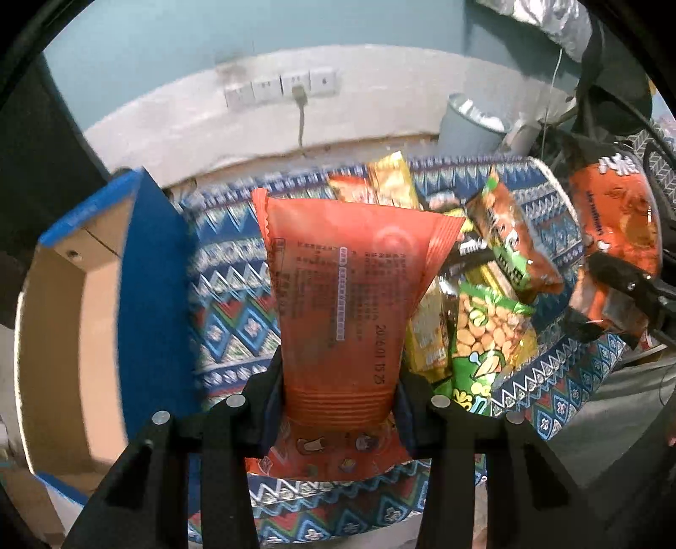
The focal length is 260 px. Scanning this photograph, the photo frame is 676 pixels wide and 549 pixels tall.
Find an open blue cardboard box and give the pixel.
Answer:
[85,296]

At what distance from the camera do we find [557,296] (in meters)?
0.29

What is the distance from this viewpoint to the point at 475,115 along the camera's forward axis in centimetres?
64.2

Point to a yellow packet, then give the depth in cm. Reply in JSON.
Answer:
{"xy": [391, 182], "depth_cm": 25.1}

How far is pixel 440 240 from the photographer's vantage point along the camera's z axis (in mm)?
97

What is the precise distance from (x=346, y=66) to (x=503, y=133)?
54.5cm

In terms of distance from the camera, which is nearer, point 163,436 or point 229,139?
point 163,436

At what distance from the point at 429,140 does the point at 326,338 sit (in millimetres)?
1136

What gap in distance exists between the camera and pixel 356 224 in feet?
0.31

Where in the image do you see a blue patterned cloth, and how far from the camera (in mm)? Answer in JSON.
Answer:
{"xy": [228, 296], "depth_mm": 259}

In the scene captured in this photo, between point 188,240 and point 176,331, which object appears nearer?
point 176,331

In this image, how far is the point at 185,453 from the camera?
62mm

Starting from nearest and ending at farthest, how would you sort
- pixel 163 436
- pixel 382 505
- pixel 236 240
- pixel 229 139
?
pixel 163 436 → pixel 382 505 → pixel 236 240 → pixel 229 139

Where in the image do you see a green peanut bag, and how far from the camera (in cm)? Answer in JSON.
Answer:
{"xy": [486, 334], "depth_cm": 19.9}

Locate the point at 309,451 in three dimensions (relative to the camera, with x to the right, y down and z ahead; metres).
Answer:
(-0.012, 0.077, 0.102)

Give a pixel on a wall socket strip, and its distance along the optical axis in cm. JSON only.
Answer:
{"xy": [281, 89], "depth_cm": 61.5}

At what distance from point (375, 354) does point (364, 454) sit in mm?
56

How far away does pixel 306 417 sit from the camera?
0.296 feet

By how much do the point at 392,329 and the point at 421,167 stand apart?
1.084 feet

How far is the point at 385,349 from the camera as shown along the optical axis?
0.303ft

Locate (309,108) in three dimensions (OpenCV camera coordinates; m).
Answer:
(-0.089, -0.581, 0.711)

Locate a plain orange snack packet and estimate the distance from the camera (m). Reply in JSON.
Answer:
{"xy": [342, 296], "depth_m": 0.091}

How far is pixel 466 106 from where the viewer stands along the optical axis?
0.60 meters
